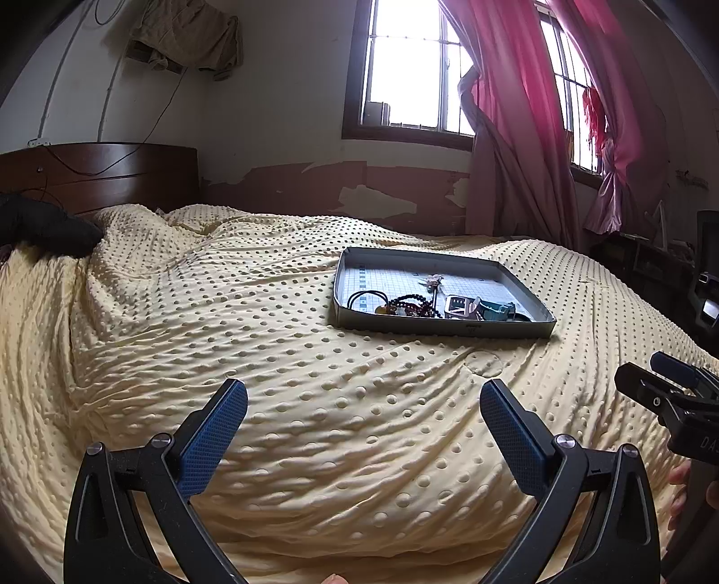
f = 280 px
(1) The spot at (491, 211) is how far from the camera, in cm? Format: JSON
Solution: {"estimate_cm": 111.7}
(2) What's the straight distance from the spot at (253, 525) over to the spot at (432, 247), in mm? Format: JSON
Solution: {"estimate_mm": 971}
